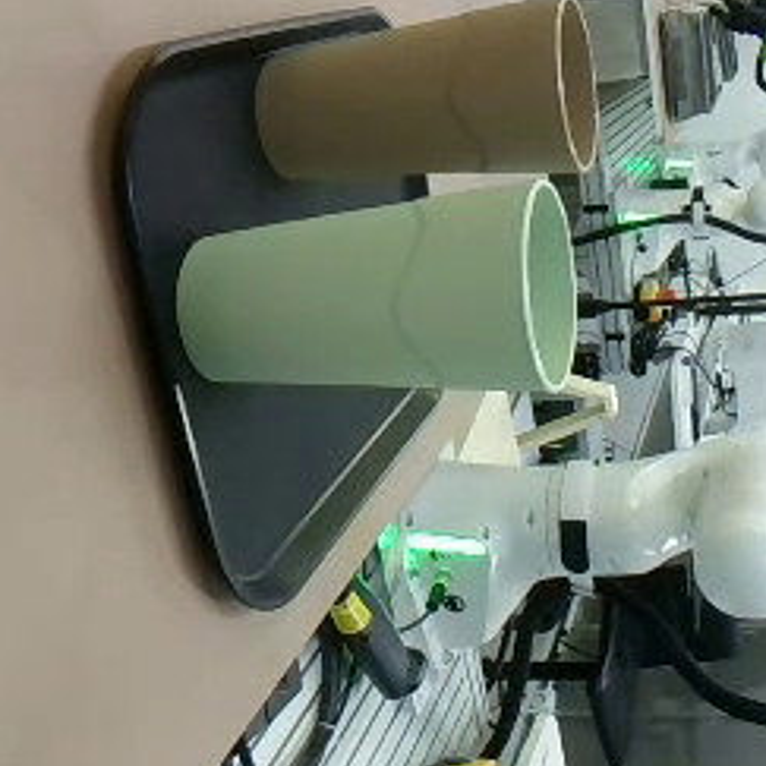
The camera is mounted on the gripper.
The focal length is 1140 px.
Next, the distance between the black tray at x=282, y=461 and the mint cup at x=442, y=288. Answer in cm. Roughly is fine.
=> 22 cm
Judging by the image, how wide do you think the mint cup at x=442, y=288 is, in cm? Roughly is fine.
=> 7 cm
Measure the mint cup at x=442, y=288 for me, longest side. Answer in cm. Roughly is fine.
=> 17 cm
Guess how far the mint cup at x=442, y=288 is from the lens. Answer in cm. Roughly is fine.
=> 42 cm
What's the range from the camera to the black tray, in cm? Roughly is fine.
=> 60 cm
